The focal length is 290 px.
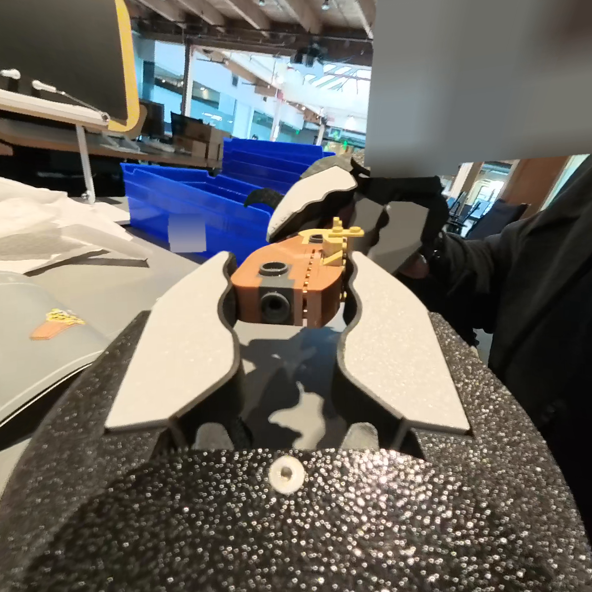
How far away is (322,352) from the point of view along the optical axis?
30.7 cm

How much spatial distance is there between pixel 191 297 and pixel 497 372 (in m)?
0.322

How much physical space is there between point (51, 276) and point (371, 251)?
1.115 ft

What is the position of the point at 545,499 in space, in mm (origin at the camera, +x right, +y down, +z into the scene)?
(43, 35, 53)

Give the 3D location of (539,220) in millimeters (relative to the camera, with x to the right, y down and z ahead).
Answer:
(264, -83, 312)

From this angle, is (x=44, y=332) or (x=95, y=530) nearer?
(x=95, y=530)

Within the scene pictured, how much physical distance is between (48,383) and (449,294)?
1.315 ft

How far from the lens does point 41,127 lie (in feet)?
5.300

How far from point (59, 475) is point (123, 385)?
0.062 ft

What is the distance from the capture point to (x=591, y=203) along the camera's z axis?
0.844ft

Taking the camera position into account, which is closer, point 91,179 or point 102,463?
point 102,463

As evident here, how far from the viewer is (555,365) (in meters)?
0.234

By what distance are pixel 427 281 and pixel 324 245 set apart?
0.279 meters

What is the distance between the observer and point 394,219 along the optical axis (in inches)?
7.11

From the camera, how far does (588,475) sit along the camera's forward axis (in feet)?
0.627

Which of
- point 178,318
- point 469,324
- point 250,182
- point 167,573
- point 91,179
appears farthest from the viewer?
point 250,182

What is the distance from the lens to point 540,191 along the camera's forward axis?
1.352m

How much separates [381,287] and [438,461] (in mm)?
57

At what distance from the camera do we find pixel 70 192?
5.345 feet

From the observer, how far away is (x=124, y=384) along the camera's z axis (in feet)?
0.226

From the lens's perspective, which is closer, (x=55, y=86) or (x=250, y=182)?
(x=55, y=86)

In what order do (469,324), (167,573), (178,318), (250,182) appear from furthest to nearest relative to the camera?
(250,182) > (469,324) > (178,318) > (167,573)

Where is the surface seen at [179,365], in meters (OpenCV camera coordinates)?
(-0.030, 0.017, 0.074)
